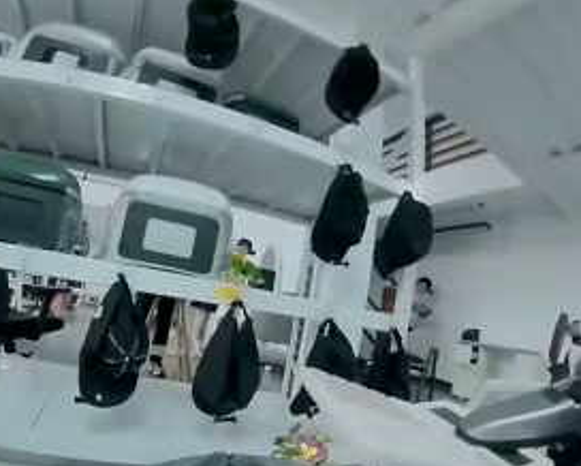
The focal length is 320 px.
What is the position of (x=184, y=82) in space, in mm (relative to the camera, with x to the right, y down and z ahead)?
(-286, -446, 889)

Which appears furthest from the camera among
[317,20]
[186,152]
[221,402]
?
[317,20]

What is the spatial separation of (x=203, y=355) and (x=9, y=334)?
1.182 meters

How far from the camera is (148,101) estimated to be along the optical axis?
2.262 ft

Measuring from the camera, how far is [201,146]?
3.107 ft

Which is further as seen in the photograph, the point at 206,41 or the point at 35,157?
the point at 35,157

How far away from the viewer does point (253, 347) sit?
683mm

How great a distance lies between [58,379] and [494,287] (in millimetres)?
4646

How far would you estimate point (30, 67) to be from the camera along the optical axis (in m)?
0.565

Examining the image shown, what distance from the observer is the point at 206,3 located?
72.3cm

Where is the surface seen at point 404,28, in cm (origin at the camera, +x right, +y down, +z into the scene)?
(78.1, -135.2, 205.6)

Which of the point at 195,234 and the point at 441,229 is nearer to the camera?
the point at 195,234

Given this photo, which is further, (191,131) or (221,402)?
(191,131)

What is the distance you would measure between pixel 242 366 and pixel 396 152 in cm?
465.0

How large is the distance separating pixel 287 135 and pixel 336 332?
51.9cm

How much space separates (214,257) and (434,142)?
4.497 metres

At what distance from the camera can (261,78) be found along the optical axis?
123.3cm

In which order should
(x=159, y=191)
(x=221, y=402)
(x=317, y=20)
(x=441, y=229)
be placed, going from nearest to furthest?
(x=221, y=402) < (x=159, y=191) < (x=317, y=20) < (x=441, y=229)

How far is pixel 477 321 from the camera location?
395.9cm

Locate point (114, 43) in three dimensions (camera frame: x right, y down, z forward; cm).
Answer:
(-46.6, -56.6, 80.1)

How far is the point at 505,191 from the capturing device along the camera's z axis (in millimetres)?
3553

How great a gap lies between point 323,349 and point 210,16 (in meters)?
0.848

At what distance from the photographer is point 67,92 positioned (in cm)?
62.6
